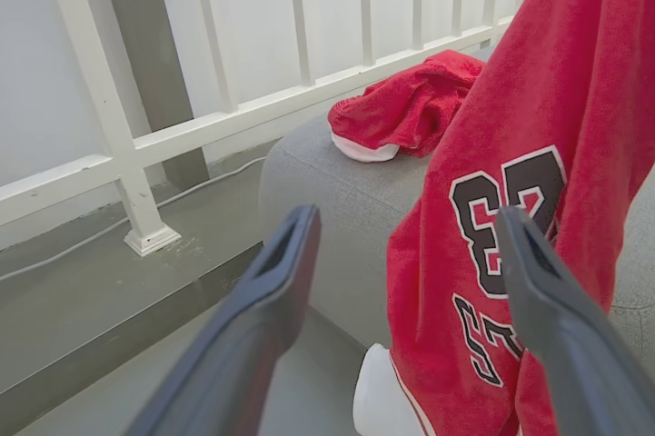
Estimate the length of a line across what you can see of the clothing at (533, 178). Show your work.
Physical size ≈ 10.9 cm
Opposite edges: (435, 151), (629, 205)
Apparent size = √((629 - 435)² + (205 - 151)²) = 201 px
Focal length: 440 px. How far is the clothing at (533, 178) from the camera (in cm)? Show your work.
Distance from the camera = focal length · physical size / apparent size = 440 · 10.9 / 201 = 23.9 cm
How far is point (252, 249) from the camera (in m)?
0.803
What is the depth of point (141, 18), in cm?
83.0
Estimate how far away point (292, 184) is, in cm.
57.1
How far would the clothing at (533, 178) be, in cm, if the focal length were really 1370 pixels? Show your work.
Distance from the camera = focal length · physical size / apparent size = 1370 · 10.9 / 201 = 74.3 cm
